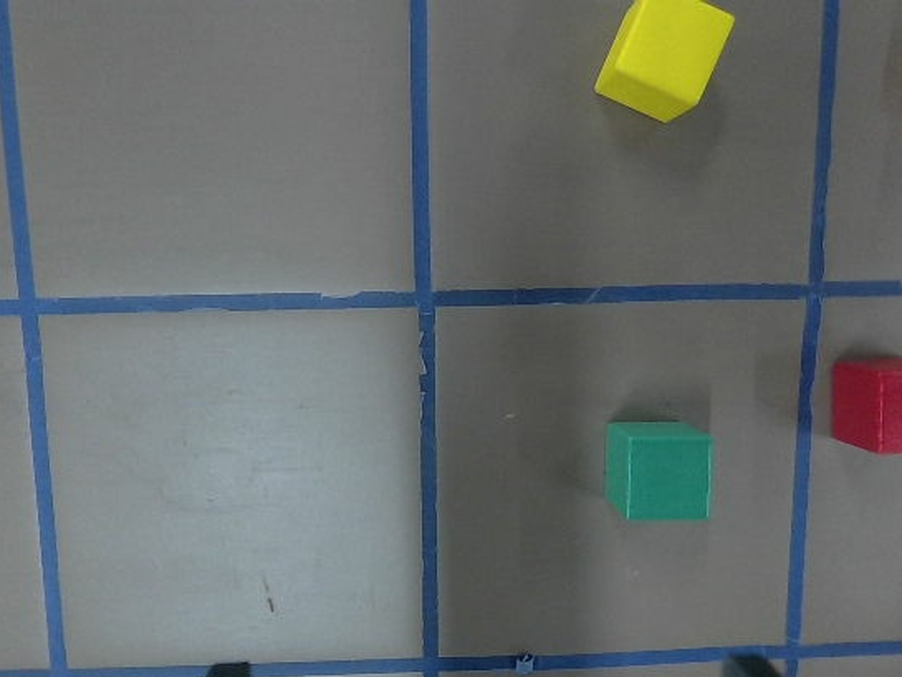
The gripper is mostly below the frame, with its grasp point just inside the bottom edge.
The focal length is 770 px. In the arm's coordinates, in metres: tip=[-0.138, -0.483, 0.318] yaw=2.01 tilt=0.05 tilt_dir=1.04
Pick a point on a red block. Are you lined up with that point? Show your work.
Red block: pixel (889, 401)
Going straight down, the gripper lands at: (428, 418)
Offset right in the picture ≈ 0.263 m
Offset up in the picture ≈ 0.014 m
Picture right, in the arm's axes = (cos(yaw), sin(yaw)) = (cos(2.01), sin(2.01)) = (-0.425, 0.905)
Picture up, in the arm's axes = (-sin(yaw), cos(yaw)) = (-0.905, -0.425)
Move = offset right · picture right + offset up · picture up = 0.263 · (-0.425, 0.905) + 0.014 · (-0.905, -0.425) = (-0.124, 0.232) m
Target = tip + move = (-0.138, -0.483) + (-0.124, 0.232) = (-0.262, -0.251) m
Length of the move = √((-0.124)² + 0.232²) = 0.263 m
Lined up (within 0.02 m)? 0.263 ≥ 0.02, so no
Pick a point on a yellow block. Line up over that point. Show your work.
Yellow block: pixel (669, 42)
Going straight down, the gripper lands at: (428, 418)
Offset right in the picture ≈ 0.127 m
Offset up in the picture ≈ 0.207 m
Picture right, in the arm's axes = (cos(yaw), sin(yaw)) = (cos(2.01), sin(2.01)) = (-0.425, 0.905)
Picture up, in the arm's axes = (-sin(yaw), cos(yaw)) = (-0.905, -0.425)
Move = offset right · picture right + offset up · picture up = 0.127 · (-0.425, 0.905) + 0.207 · (-0.905, -0.425) = (-0.241, 0.027) m
Target = tip + move = (-0.138, -0.483) + (-0.241, 0.027) = (-0.379, -0.456) m
Length of the move = √((-0.241)² + 0.027²) = 0.243 m
Lined up to begin with (within 0.02 m)? 0.243 ≥ 0.02, so no
